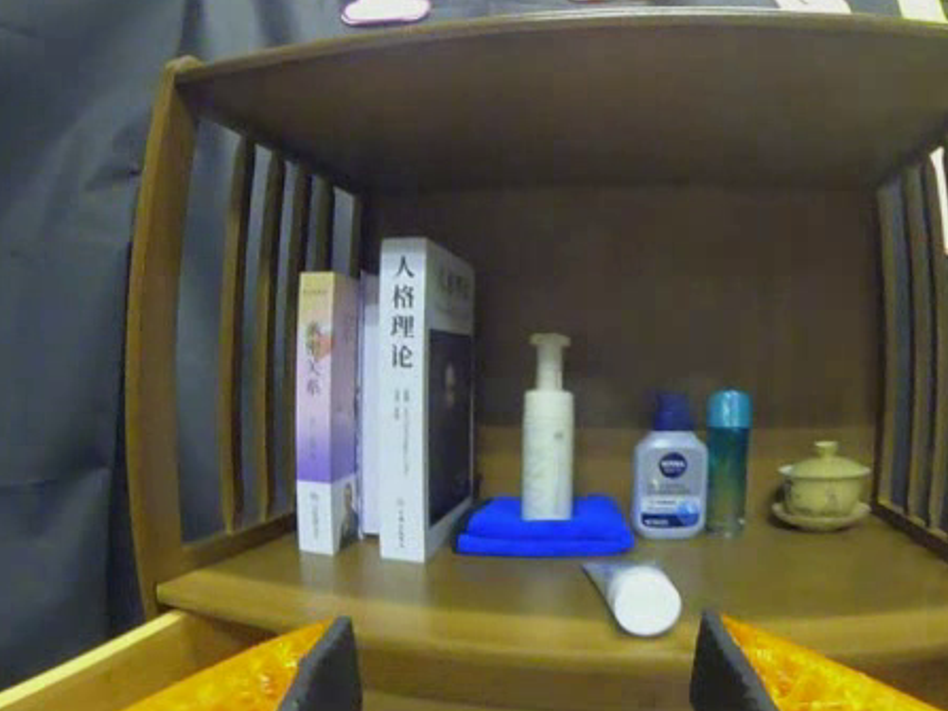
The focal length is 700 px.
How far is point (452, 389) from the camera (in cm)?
56.5
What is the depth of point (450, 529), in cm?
55.2
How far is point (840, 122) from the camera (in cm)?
45.8
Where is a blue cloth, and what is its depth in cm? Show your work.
Location: (590, 531)
Edges: (467, 525), (626, 525)
Apparent size = 626 − 467 = 159 px
Physical size ≈ 12.2 cm
Distance from the camera = focal length × physical size ÷ apparent size = 700 × 12.2 ÷ 159 = 53.7 cm
